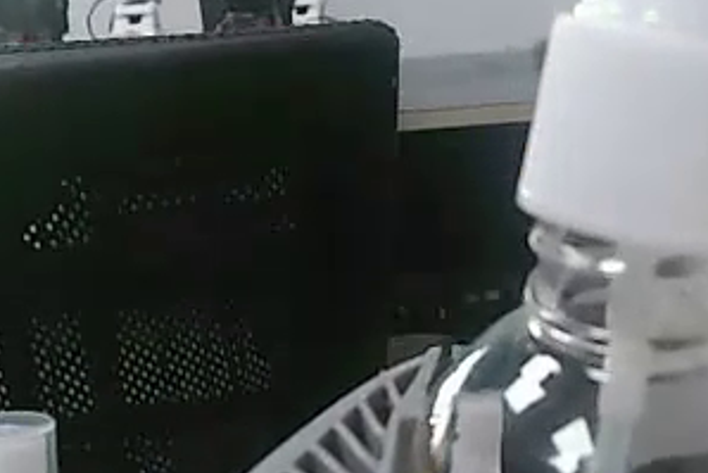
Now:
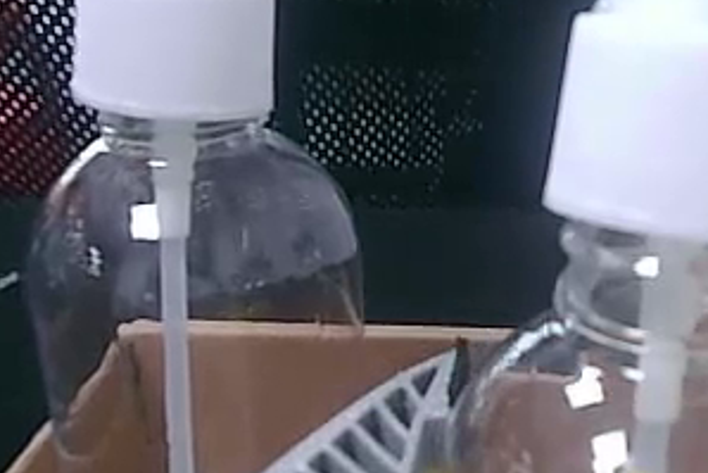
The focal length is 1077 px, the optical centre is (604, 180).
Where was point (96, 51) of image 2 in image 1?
out of view
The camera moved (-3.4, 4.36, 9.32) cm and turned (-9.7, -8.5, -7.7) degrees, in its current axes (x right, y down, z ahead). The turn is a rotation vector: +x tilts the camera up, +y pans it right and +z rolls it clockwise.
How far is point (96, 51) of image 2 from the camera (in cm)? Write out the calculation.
Same point in image 1: out of view, so can't triangulate
Depth by eye ≈ 12.2 cm
